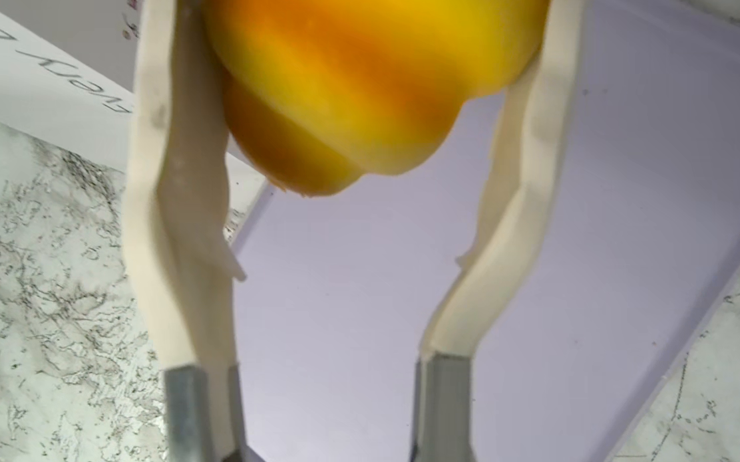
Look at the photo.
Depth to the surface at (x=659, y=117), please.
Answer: 11.3 inches
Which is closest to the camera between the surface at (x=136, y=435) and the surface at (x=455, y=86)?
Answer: the surface at (x=455, y=86)
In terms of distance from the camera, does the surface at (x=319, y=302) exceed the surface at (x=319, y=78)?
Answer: yes
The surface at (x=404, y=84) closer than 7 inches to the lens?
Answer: yes
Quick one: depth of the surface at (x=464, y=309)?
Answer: 2.7 inches
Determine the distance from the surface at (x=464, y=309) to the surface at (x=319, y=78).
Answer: 1.7 inches
